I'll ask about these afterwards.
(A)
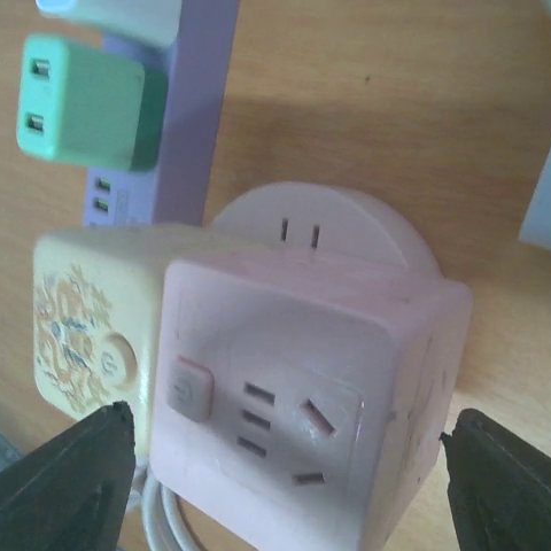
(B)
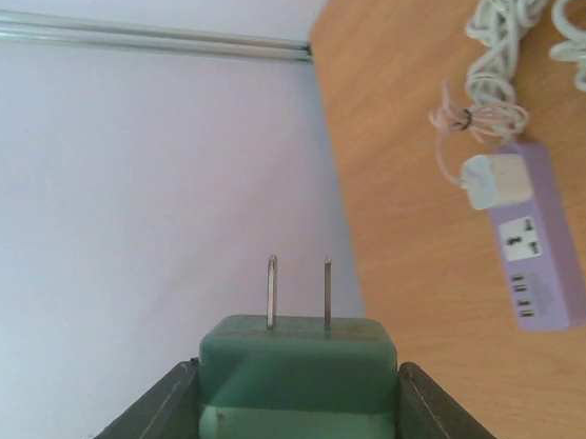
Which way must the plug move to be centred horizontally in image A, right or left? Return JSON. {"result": "right"}
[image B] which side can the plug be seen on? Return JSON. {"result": "right"}
